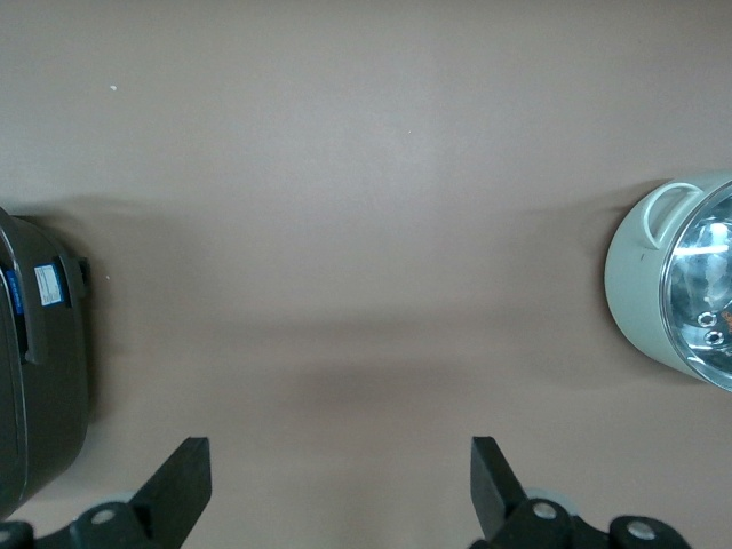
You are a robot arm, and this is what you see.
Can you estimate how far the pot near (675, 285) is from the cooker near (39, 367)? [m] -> 0.709m
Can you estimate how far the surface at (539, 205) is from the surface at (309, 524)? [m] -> 0.547m
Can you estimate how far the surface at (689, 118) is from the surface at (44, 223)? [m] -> 0.843m
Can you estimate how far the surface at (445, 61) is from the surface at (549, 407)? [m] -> 0.475m
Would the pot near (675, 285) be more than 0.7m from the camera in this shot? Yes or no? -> no
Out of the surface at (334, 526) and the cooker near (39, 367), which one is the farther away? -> the surface at (334, 526)
